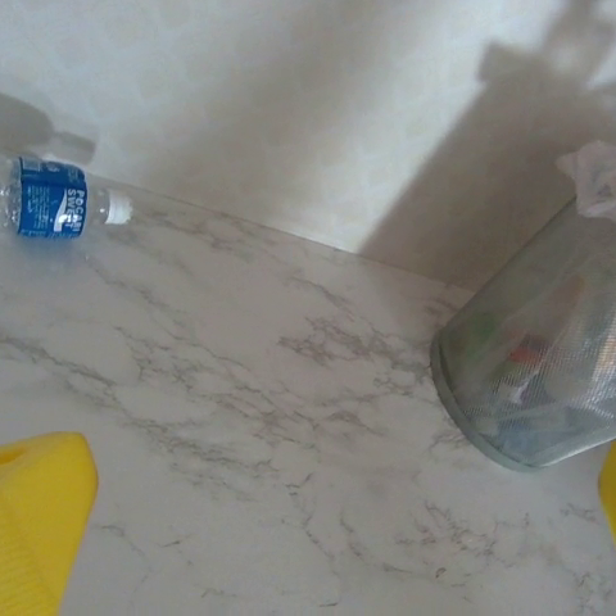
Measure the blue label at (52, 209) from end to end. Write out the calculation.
Real size ≈ 6.0 cm
Opposite edges: (52, 237), (53, 162)
Size in pixels = √((53 - 52)² + (237 - 162)²) = 75 px
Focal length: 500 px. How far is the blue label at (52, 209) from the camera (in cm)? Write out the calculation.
Depth = focal length × real size / size in pixels = 500 × 6.0 / 75 = 40.0 cm
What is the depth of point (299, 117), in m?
0.500
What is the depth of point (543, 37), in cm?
47.2
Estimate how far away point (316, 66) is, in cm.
45.9
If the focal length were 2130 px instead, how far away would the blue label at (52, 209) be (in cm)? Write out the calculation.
Depth = focal length × real size / size in pixels = 2130 × 6.0 / 75 = 170.4 cm
